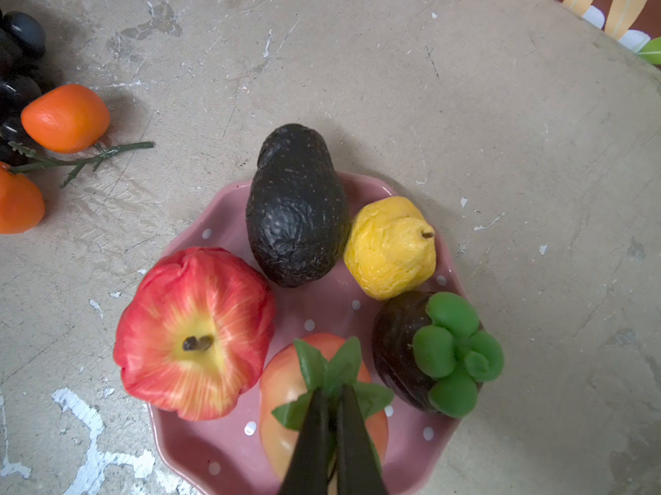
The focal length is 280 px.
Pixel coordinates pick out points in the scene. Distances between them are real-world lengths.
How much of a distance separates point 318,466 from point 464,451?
0.572ft

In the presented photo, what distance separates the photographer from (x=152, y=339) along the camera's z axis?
0.103 metres

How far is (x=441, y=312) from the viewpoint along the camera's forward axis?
0.432 feet

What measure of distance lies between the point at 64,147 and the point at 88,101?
0.099 ft

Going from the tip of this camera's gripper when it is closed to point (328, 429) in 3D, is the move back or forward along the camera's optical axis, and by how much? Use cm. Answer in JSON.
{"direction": "back", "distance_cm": 2.0}

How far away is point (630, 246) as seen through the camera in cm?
23.2

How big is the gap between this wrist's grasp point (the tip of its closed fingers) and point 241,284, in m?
0.058

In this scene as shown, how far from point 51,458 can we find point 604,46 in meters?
0.528

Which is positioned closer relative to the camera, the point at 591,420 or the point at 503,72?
the point at 591,420

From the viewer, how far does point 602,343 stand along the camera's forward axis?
0.213 m

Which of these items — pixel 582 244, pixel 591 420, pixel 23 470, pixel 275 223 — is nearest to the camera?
pixel 275 223

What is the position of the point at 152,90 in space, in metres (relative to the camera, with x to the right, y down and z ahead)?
(-0.132, -0.109, 0.204)

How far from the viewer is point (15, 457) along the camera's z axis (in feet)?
0.510

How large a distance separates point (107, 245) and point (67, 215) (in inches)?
1.27

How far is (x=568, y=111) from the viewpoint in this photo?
9.85 inches

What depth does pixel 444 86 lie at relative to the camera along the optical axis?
0.780ft

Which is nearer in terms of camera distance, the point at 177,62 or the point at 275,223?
the point at 275,223

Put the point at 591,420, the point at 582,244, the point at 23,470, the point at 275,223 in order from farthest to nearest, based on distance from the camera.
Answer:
the point at 582,244, the point at 591,420, the point at 23,470, the point at 275,223

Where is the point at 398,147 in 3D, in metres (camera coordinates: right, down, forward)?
(0.054, -0.074, 0.221)

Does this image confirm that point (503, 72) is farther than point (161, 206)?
Yes

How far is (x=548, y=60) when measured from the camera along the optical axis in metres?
0.259

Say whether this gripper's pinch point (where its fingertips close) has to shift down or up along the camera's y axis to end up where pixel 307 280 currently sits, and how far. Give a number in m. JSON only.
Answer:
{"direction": "up", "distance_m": 0.033}

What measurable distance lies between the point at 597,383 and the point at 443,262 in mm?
149

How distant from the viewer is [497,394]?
0.643 feet

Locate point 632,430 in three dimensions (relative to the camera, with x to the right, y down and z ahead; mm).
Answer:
(217, 124, 203)

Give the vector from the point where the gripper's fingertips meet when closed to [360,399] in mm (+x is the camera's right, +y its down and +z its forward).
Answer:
(13, 1, 6)

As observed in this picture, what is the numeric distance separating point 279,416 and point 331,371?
0.074 feet
